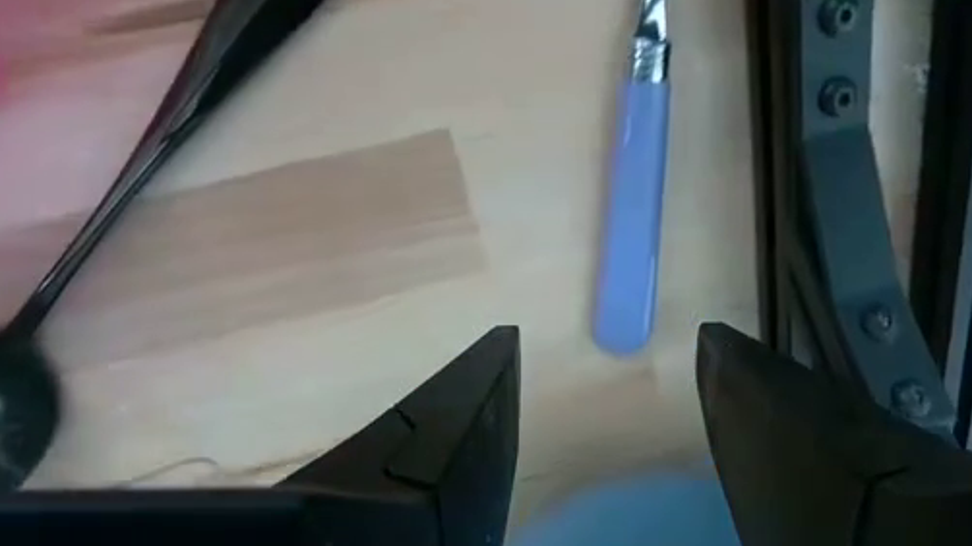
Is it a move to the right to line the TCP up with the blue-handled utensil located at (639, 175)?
yes
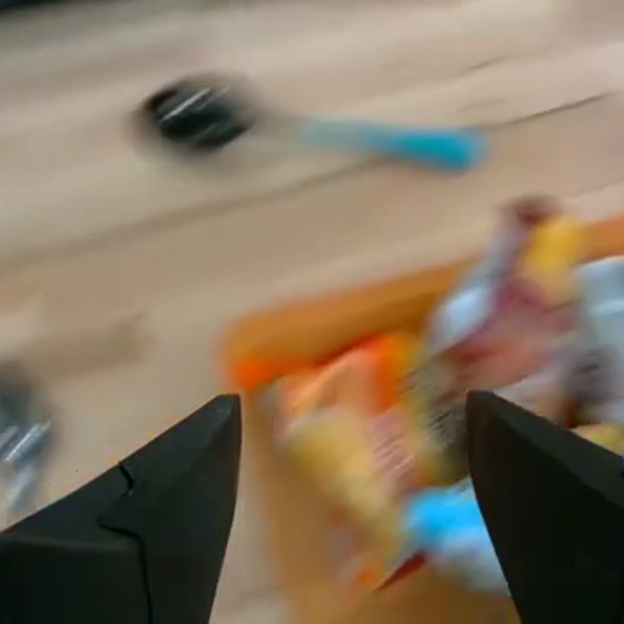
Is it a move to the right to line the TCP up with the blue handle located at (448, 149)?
yes
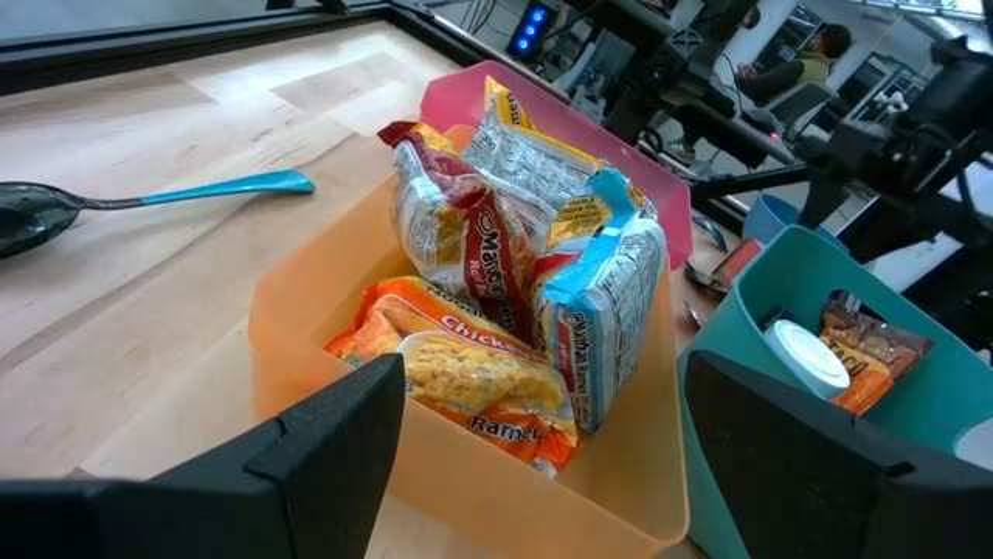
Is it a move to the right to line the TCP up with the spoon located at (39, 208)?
no
